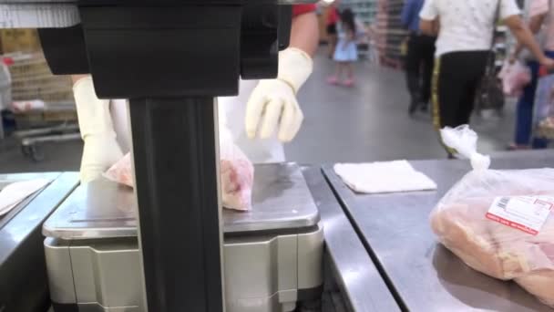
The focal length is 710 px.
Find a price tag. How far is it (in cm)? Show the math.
Position in the image: (522, 212)
Edges: (487, 213), (550, 212)
Apparent span = sqrt((550 - 487)^2 + (213 - 212)^2) = 63 px
True span ≈ 8.2 cm
Depth = focal length * true span / apparent span = 710 * 8.2 / 63 = 92.4 cm
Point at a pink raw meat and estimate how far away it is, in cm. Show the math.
Position in the image: (228, 170)
Edges: (106, 171), (251, 181)
Apparent span = sqrt((251 - 106)^2 + (181 - 171)^2) = 145 px
True span ≈ 21.0 cm
Depth = focal length * true span / apparent span = 710 * 21.0 / 145 = 102.8 cm
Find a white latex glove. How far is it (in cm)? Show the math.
Position in the image: (95, 131)
Edges: (87, 78), (101, 174)
Apparent span = sqrt((101 - 87)^2 + (174 - 78)^2) = 97 px
True span ≈ 17.4 cm
Depth = focal length * true span / apparent span = 710 * 17.4 / 97 = 127.4 cm
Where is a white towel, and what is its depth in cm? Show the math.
Position in the image: (384, 177)
Edges: (336, 173), (436, 183)
Apparent span = sqrt((436 - 336)^2 + (183 - 173)^2) = 100 px
True span ≈ 17.4 cm
Depth = focal length * true span / apparent span = 710 * 17.4 / 100 = 123.5 cm
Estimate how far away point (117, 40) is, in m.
0.764
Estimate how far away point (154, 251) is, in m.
0.833
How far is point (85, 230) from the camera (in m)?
0.946
